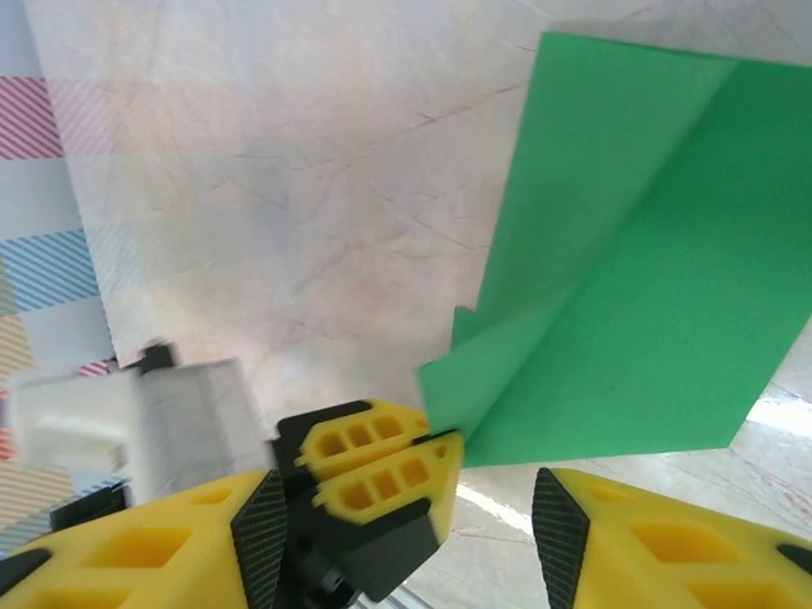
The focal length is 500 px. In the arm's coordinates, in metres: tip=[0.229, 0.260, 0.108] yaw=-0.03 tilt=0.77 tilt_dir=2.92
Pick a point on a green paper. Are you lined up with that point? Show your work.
Green paper: pixel (643, 303)
Going straight down, the gripper lands at: (618, 341)
Gap right in the image ≈ 0.007 m
Gap up in the image ≈ 0.014 m
Image right, in the arm's axes = (cos(yaw), sin(yaw)) = (cos(-0.03), sin(-0.03)) = (1.000, -0.030)
Image up, in the arm's axes = (-sin(yaw), cos(yaw)) = (0.030, 1.000)
Move = gap right * image right + gap up * image up = 0.007 * (1.000, -0.030) + 0.014 * (0.030, 1.000) = (0.007, 0.014) m
Target = tip + move = (0.229, 0.260) + (0.007, 0.014) = (0.236, 0.274) m
Length of the move = sqrt(0.007^2 + 0.014^2) = 0.016 m
Lined up (within 0.02 m)? 0.016 < 0.02, so yes
